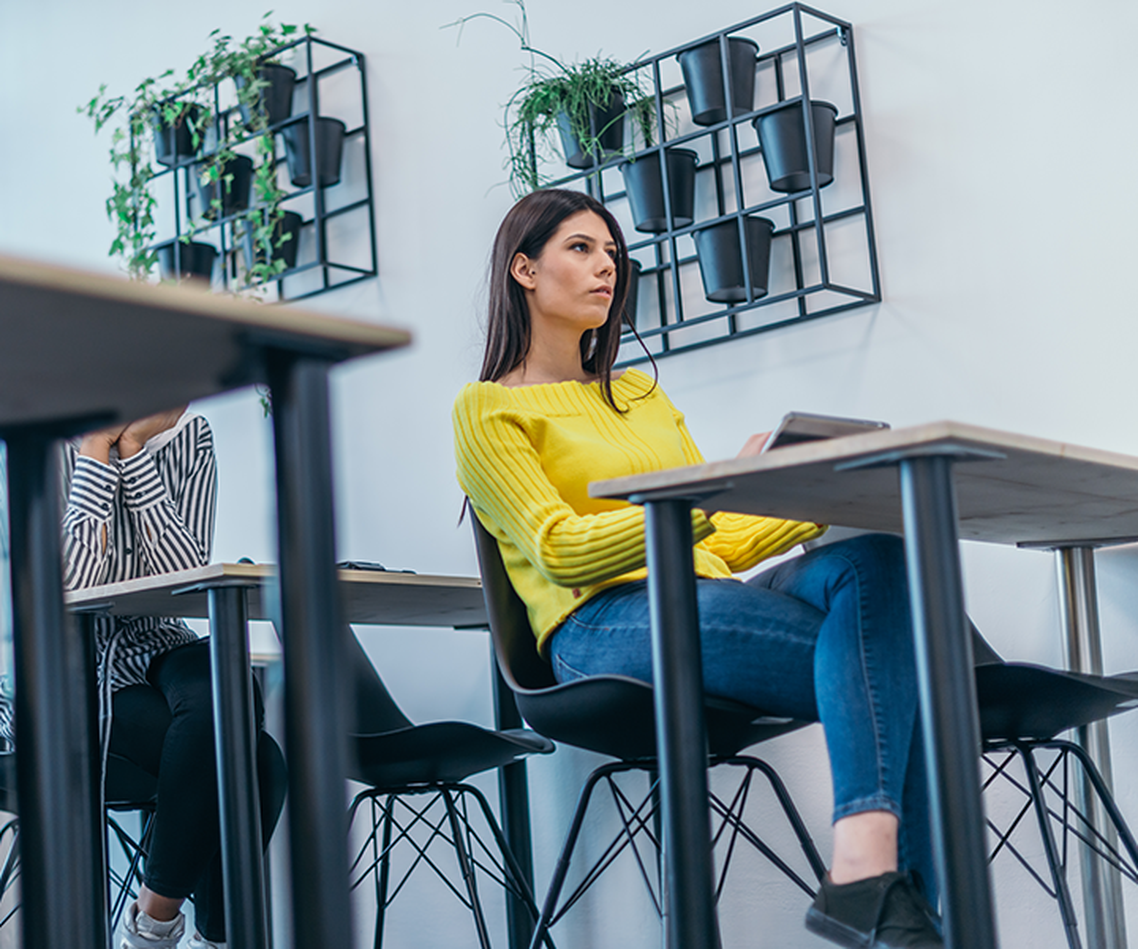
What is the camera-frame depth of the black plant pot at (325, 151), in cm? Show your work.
Edges: (304, 115), (304, 187)
Actual size across the view ≈ 18.6 cm
Size in the image = 187 - 115 = 72 px
Focal length ≈ 1320 px
Distance = focal length * actual size / size in the image = 1320 * 18.6 / 72 = 341.0 cm
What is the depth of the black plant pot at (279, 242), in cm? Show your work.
Edges: (242, 242), (299, 241)
Actual size across the view ≈ 15.1 cm
Size in the image = sqrt((299 - 242)^2 + (242 - 241)^2) = 57 px
Distance = focal length * actual size / size in the image = 1320 * 15.1 / 57 = 349.7 cm
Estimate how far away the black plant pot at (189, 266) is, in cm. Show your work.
Edges: (157, 254), (218, 254)
Actual size across the view ≈ 16.5 cm
Size in the image = 218 - 157 = 61 px
Distance = focal length * actual size / size in the image = 1320 * 16.5 / 61 = 357.0 cm
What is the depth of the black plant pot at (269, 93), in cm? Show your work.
Edges: (268, 62), (268, 125)
Actual size across the view ≈ 16.5 cm
Size in the image = 125 - 62 = 63 px
Distance = focal length * actual size / size in the image = 1320 * 16.5 / 63 = 345.7 cm
